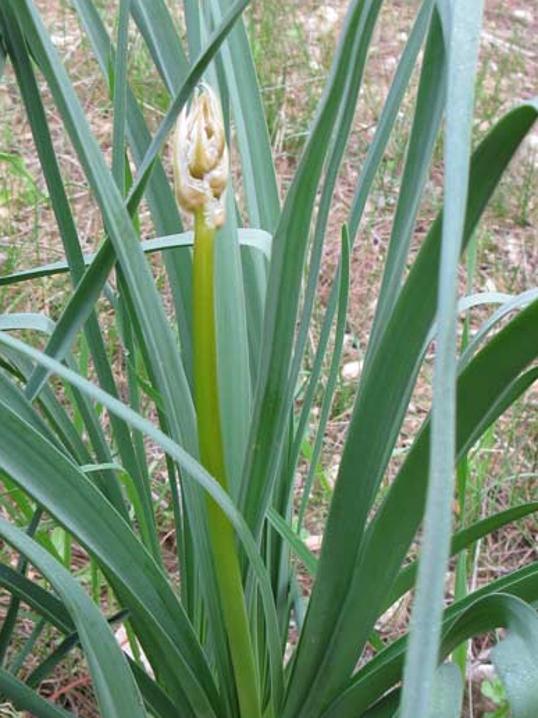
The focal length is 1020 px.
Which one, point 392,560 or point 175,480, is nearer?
point 392,560

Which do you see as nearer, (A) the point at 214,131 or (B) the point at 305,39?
(A) the point at 214,131

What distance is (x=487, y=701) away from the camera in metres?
1.06

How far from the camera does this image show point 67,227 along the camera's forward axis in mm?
716

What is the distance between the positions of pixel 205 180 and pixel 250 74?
13.7 inches

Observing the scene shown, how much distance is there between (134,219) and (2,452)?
0.28 meters

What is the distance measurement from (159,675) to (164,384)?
208mm

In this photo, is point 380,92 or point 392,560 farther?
point 380,92

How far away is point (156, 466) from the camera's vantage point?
1272 mm

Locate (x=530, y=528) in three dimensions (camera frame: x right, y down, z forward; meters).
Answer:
(0.33, 0.21, 1.28)

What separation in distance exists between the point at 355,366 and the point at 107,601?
0.56 meters

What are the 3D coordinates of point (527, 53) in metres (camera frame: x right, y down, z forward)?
(0.55, -0.65, 2.24)

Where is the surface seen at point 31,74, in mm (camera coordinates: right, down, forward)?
(-153, -183, 661)

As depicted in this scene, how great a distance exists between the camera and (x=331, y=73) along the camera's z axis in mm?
565

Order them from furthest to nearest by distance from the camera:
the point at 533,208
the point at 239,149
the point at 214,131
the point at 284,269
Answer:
the point at 533,208
the point at 239,149
the point at 284,269
the point at 214,131

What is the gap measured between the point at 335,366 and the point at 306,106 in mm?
1199

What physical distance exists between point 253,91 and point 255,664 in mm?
448

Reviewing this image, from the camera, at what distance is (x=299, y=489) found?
1286 mm

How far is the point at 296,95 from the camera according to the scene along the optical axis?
1.94 m

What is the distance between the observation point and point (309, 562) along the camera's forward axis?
0.80 metres

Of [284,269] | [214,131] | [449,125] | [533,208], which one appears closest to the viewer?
[449,125]

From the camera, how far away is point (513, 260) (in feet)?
5.57

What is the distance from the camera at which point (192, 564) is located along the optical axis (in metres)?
0.79
